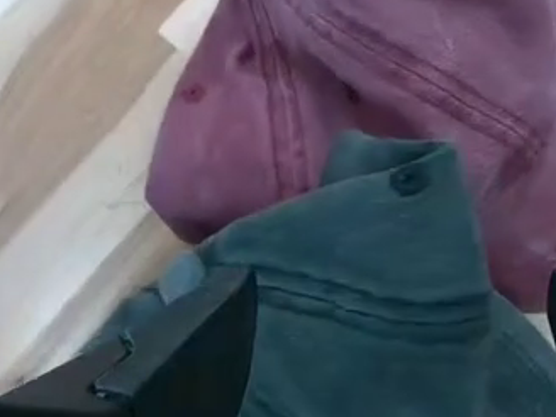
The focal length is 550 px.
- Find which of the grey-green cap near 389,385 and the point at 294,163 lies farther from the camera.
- The point at 294,163
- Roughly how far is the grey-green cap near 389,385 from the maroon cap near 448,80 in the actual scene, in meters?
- Around 0.094 meters
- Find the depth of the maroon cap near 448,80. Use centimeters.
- Around 16.7 centimeters
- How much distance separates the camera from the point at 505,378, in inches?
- Around 7.8 inches
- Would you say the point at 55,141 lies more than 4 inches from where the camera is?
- Yes
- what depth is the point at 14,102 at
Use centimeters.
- Around 22.9 centimeters
